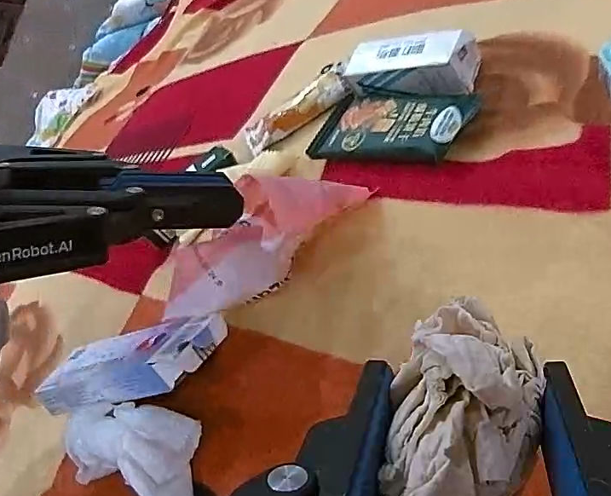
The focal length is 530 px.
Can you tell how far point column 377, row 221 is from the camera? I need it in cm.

24.7 cm from the camera.

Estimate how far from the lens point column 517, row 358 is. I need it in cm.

Estimated at 10.1 cm.

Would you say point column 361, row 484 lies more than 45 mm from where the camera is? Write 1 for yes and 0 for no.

1

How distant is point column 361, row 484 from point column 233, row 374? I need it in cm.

They're about 16.8 cm apart.

